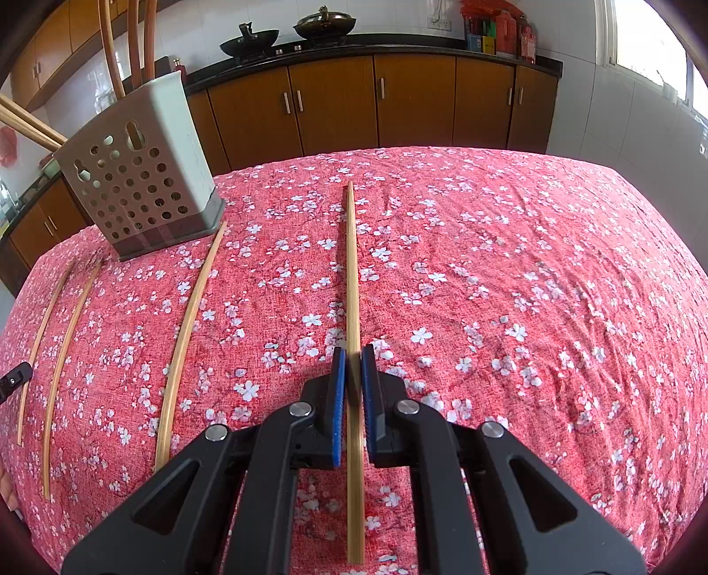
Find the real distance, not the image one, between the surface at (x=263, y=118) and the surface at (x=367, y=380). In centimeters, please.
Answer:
129.3 centimeters.
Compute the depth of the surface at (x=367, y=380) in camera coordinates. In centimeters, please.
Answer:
9.2 centimeters.
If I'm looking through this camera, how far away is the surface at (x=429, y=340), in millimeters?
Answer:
132 millimeters.
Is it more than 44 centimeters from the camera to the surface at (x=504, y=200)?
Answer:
No.
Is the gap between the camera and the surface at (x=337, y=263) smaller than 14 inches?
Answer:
Yes.
